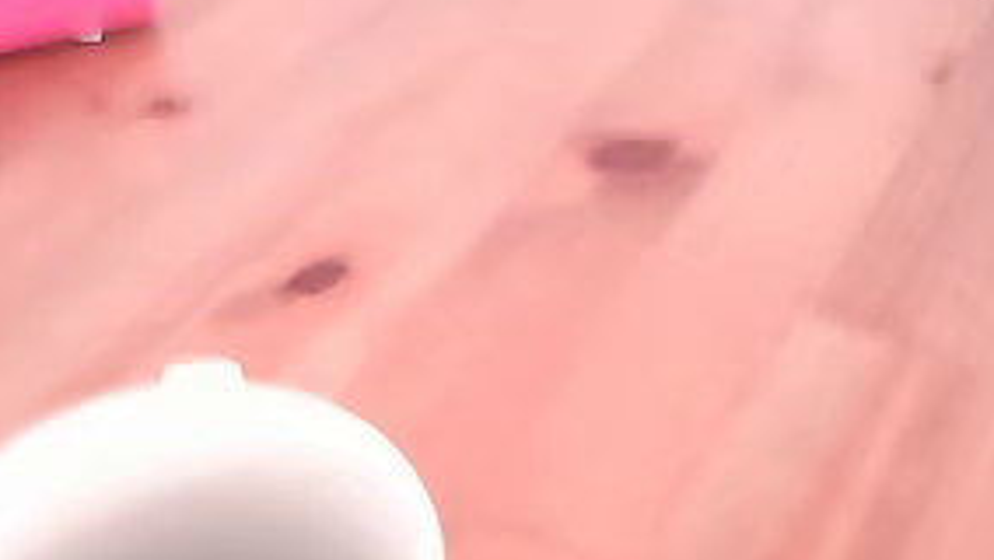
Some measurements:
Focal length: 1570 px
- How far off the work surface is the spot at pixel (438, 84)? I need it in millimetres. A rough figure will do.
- Its height is 0 millimeters.
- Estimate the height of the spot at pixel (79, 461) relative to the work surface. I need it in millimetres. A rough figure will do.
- It's 73 millimeters up.
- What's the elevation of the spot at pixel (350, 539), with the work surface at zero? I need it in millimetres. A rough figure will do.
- Its height is 59 millimeters.
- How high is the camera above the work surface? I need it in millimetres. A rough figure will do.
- The camera is at 270 millimeters.
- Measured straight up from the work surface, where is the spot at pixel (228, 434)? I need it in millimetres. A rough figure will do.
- Its height is 70 millimeters.
